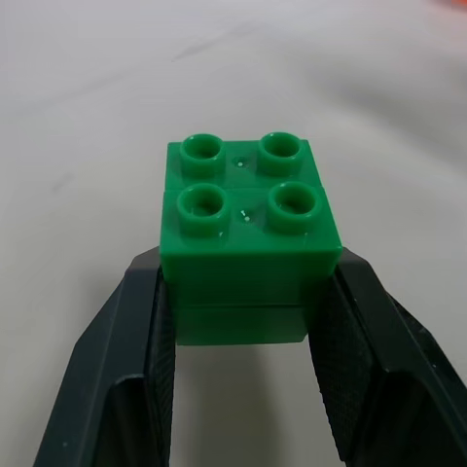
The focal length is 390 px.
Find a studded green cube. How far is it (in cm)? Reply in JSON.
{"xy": [251, 243], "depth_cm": 7.0}
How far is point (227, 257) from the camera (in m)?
0.07
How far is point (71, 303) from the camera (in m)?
0.12
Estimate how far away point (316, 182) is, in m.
0.08
